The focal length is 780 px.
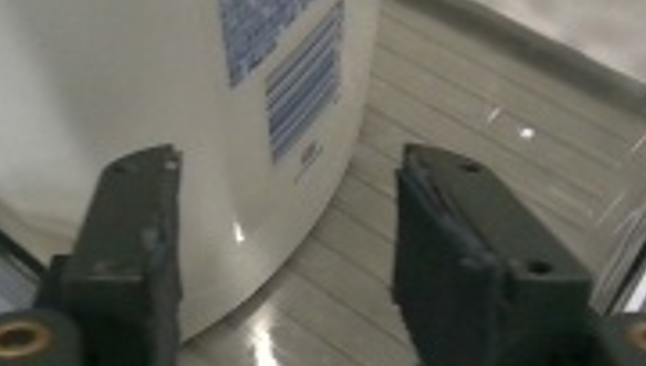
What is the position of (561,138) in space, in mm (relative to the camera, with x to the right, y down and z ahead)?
(62, -12, 215)

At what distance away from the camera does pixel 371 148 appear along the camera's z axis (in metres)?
0.211

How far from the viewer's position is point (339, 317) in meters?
0.188

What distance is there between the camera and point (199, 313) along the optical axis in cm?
17.4

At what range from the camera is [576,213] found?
20.5 centimetres

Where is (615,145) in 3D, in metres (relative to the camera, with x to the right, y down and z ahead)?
(0.075, -0.010, 0.215)

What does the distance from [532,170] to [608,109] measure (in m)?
0.029

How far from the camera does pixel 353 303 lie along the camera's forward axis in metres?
0.191

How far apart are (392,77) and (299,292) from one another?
2.72 inches

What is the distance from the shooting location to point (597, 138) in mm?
216

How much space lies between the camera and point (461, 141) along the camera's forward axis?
0.214 m

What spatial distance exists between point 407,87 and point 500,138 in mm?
28

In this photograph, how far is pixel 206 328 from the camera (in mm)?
185

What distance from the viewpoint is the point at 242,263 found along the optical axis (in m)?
0.172

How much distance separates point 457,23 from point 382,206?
65 mm

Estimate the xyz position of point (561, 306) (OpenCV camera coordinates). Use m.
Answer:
(0.022, 0.011, 0.076)
